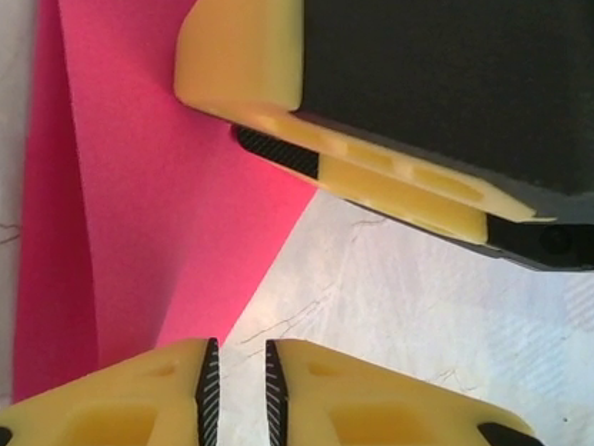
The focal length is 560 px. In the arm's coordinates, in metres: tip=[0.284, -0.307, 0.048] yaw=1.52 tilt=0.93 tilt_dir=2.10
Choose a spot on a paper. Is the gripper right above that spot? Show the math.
Paper: pixel (157, 225)
Going straight down, the gripper lands at: (140, 334)
Error right in the image: about 0.004 m
Error up in the image: about 0.021 m
Image right, in the arm's axes = (cos(yaw), sin(yaw)) = (cos(1.52), sin(1.52)) = (0.051, 0.999)
Image up, in the arm's axes = (-sin(yaw), cos(yaw)) = (-0.999, 0.051)
Move = error right * image right + error up * image up = 0.004 * (0.051, 0.999) + 0.021 * (-0.999, 0.051) = (-0.021, 0.005) m
Target = tip + move = (0.284, -0.307) + (-0.021, 0.005) = (0.263, -0.302) m
Length of the move = sqrt((-0.021)^2 + 0.005^2) = 0.022 m
Lined up (within 0.02 m)? 0.022 >= 0.02, so no
